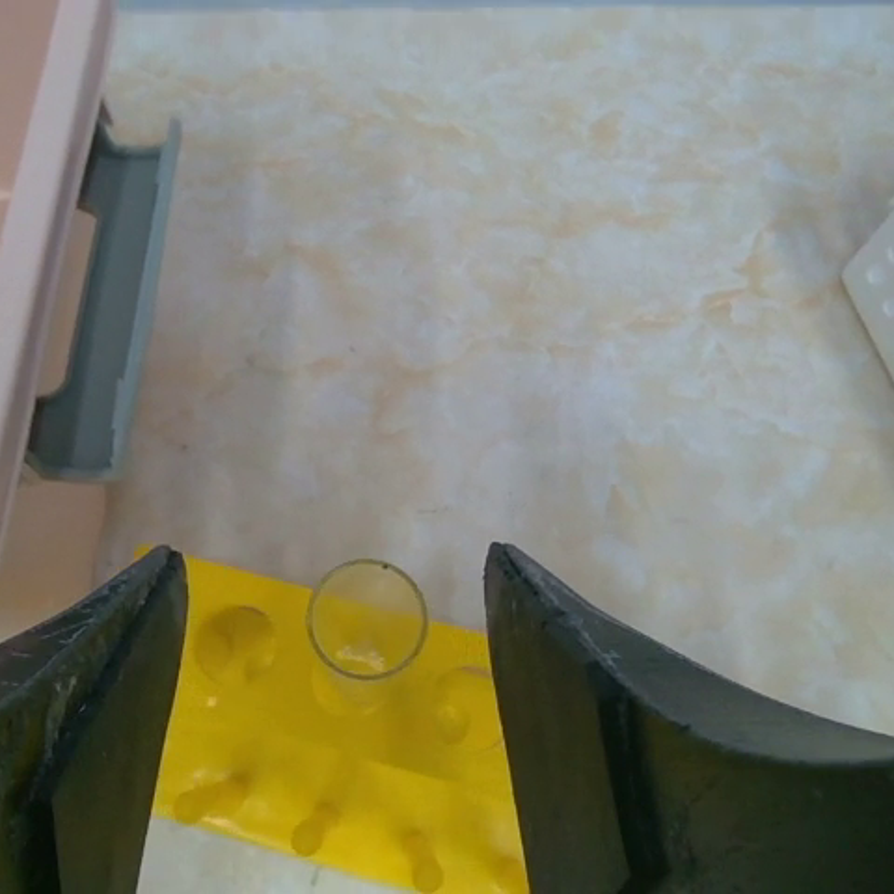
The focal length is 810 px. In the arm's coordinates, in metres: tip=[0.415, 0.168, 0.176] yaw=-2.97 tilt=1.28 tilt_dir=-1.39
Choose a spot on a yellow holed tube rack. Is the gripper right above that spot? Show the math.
Yellow holed tube rack: pixel (365, 786)
Where the gripper would land: (348, 634)
Error right in the image ≈ 0.004 m
Error up in the image ≈ -0.036 m
Image right, in the arm's axes = (cos(yaw), sin(yaw)) = (cos(-2.97), sin(-2.97)) = (-0.985, -0.171)
Image up, in the arm's axes = (-sin(yaw), cos(yaw)) = (0.171, -0.985)
Move = error right × image right + error up × image up = 0.004 × (-0.985, -0.171) + (-0.036) × (0.171, -0.985) = (-0.010, 0.035) m
Goal = tip + move = (0.415, 0.168) + (-0.010, 0.035) = (0.405, 0.203) m
Distance to move = √((-0.010)² + 0.035²) = 0.036 m
Lined up (within 0.02 m)? 0.036 ≥ 0.02, so no
